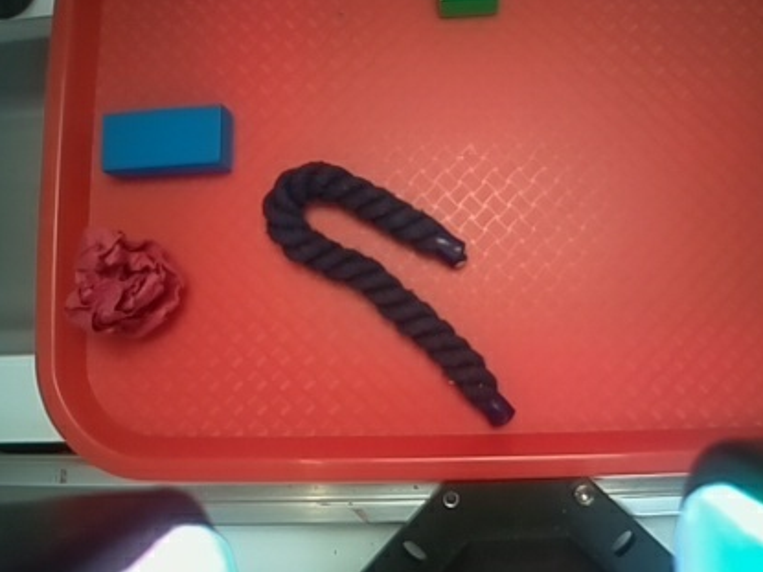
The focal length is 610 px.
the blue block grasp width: 3.1 cm.
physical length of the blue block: 6.2 cm.
